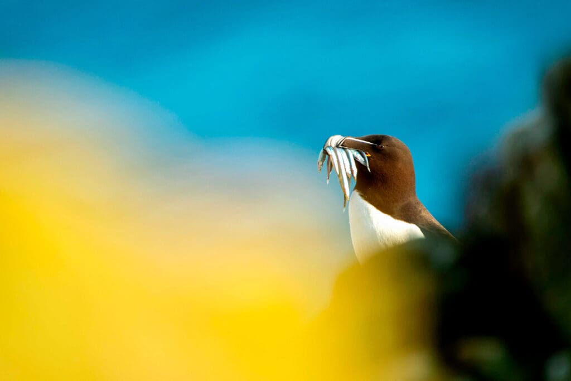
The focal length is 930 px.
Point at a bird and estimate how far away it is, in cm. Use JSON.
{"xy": [379, 192], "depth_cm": 105.2}
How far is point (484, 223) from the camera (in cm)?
106.4
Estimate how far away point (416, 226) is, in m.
1.037
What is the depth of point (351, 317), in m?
1.043
